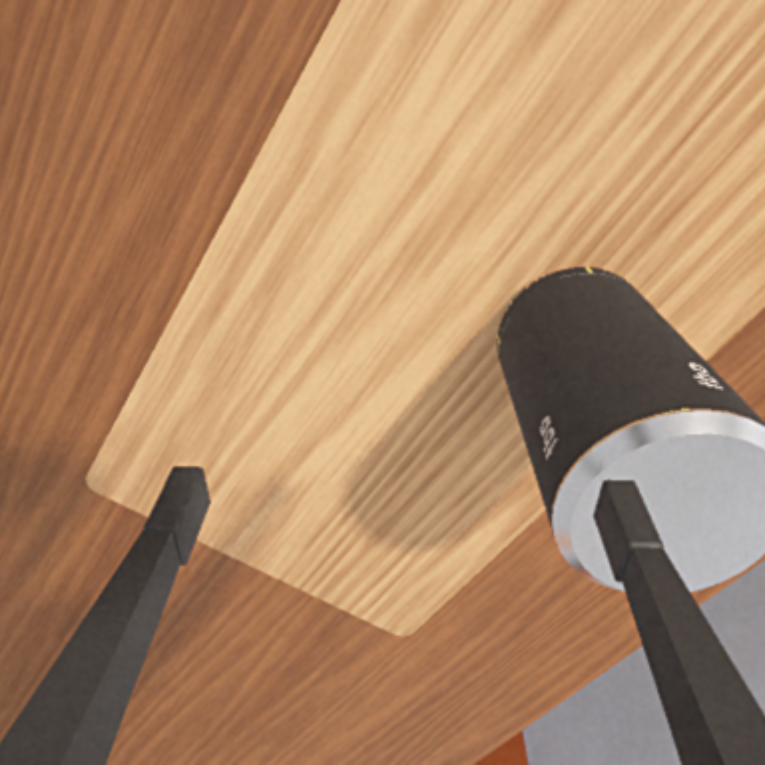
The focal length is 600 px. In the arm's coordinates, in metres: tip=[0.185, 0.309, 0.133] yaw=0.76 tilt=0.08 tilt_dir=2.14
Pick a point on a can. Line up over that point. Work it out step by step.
Can: at (642, 427)
Spot straight below the gripper: (400, 253)
Gap right in the picture ≈ 0.062 m
Gap up in the picture ≈ -0.008 m
Picture right, in the arm's axes = (cos(yaw), sin(yaw)) = (cos(0.76), sin(0.76)) = (0.725, 0.689)
Picture up, in the arm's axes = (-sin(yaw), cos(yaw)) = (-0.689, 0.725)
Move = gap right × picture right + gap up × picture up = 0.062 × (0.725, 0.689) + (-0.008) × (-0.689, 0.725) = (0.050, 0.037) m
New position = tip + move = (0.185, 0.309) + (0.050, 0.037) = (0.235, 0.346) m
Length of the move = √(0.050² + 0.037²) = 0.062 m
Lined up before moving (within 0.02 m)? 0.062 ≥ 0.02, so no
